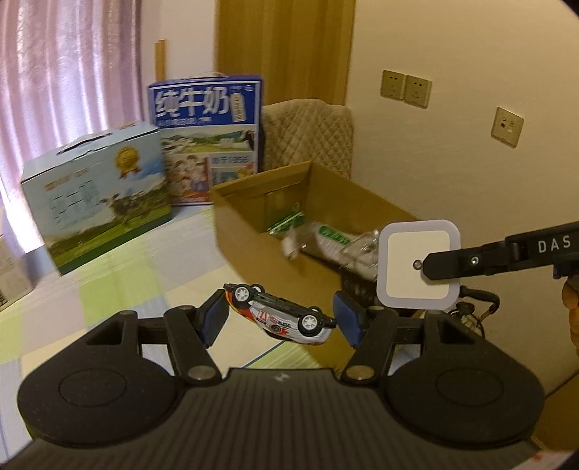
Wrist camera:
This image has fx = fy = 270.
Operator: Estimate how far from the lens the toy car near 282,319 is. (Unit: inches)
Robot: 5 in
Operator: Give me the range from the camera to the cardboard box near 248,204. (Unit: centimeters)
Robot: 47 cm
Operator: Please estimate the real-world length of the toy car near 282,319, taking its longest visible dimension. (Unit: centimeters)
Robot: 6 cm
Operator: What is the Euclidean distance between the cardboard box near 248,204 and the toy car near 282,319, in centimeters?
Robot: 35 cm
